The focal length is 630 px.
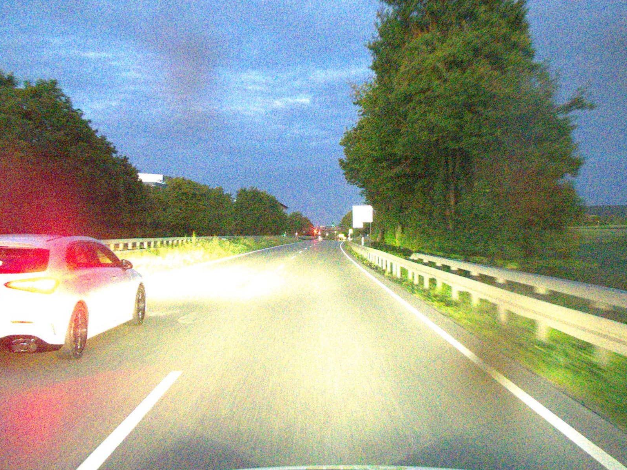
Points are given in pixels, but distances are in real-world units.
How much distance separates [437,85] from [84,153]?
34798mm

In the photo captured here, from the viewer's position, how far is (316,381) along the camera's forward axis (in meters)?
6.56

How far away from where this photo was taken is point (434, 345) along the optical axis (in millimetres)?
8647

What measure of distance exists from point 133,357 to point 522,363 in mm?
4651

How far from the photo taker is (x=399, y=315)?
11.6m

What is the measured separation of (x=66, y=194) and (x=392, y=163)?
3338 centimetres

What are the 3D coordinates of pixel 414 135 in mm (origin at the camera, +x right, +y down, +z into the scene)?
(3718, -3471, 23102)

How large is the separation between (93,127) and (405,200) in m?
25.2

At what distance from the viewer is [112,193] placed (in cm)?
5671

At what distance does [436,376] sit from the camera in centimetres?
676

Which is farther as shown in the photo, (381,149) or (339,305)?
(381,149)

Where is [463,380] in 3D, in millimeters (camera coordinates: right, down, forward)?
(1567, 1451, 6612)

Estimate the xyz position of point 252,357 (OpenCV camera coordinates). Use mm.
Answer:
(-740, 1416, 7689)

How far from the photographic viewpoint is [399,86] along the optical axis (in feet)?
71.5

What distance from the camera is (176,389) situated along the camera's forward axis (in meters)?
6.14

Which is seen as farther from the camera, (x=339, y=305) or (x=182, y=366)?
(x=339, y=305)

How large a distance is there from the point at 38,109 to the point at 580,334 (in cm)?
4574

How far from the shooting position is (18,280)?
6213mm

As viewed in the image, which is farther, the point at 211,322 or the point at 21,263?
the point at 211,322

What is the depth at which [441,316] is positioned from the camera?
464 inches

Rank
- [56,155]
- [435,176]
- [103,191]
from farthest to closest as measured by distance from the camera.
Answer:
[103,191] → [56,155] → [435,176]

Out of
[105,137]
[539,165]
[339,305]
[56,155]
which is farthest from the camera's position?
[105,137]

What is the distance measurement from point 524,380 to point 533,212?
35.2 ft
